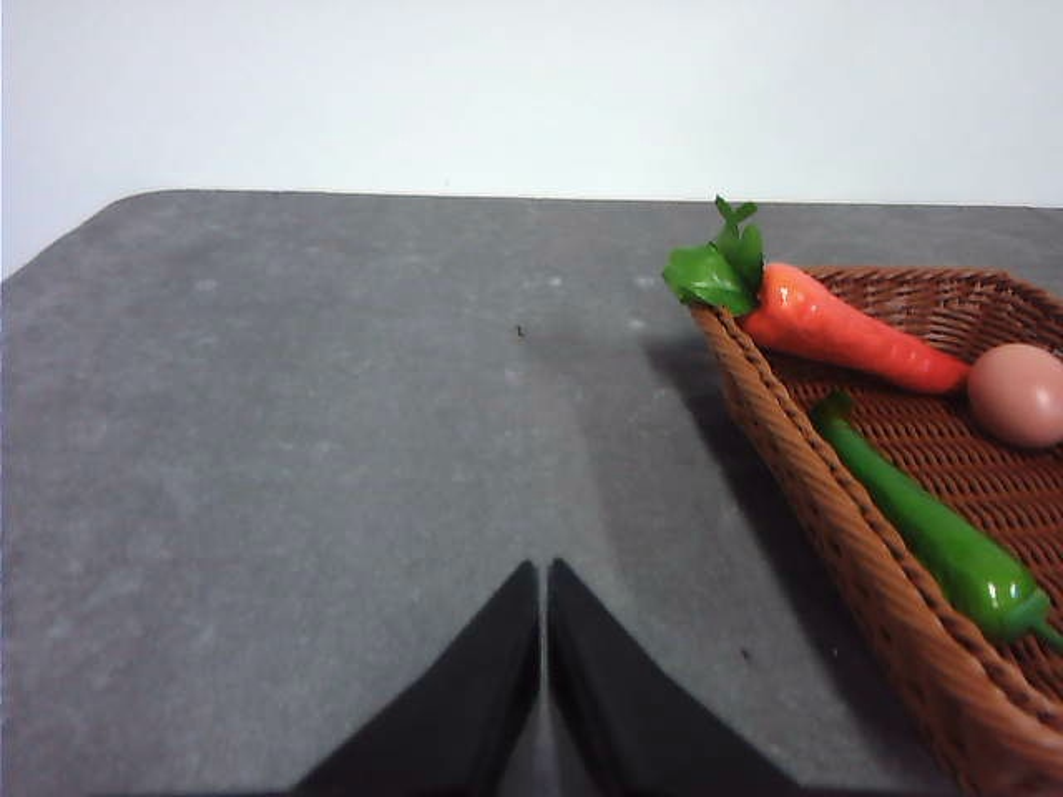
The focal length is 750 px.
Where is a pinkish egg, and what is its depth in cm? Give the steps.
Position in the image: (1017, 381)
Endpoints: (1014, 344), (1014, 444)
Span in the image = 444 - 344 = 100 px
Physical span ≈ 4.9 cm
Depth = focal length * physical span / span in the image = 750 * 4.9 / 100 = 36.8 cm
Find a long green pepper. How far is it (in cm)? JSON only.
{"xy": [984, 580], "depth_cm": 24.8}
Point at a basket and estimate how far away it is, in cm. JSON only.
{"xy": [984, 701], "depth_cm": 18.3}
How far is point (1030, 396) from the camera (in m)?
0.345
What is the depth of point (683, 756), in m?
0.070
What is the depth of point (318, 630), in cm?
27.3
